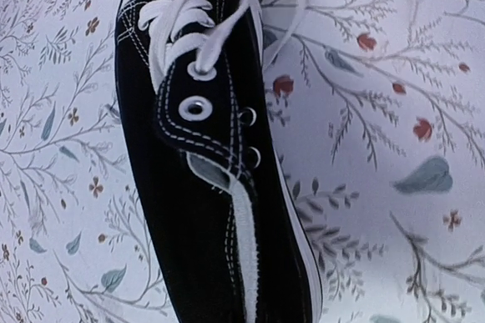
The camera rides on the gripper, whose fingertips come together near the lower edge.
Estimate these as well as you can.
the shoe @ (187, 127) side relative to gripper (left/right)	left
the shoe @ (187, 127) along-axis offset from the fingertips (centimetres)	2.3
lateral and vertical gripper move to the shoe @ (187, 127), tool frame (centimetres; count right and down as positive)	-2.0, -6.4
